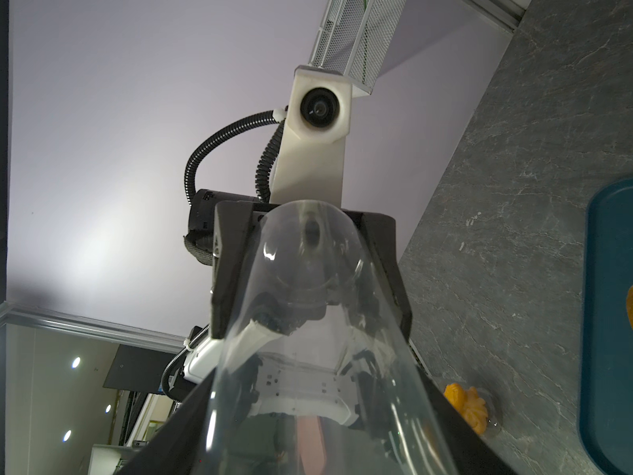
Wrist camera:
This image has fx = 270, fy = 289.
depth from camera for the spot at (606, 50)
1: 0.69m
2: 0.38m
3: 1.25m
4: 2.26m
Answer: 2: 0.38m
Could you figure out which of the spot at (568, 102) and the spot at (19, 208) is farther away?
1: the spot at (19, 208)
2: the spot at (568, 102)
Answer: 1: the spot at (19, 208)
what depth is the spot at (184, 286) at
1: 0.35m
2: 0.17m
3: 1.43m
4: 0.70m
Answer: 4: 0.70m
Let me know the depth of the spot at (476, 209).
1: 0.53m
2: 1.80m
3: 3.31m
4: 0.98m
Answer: 1: 0.53m
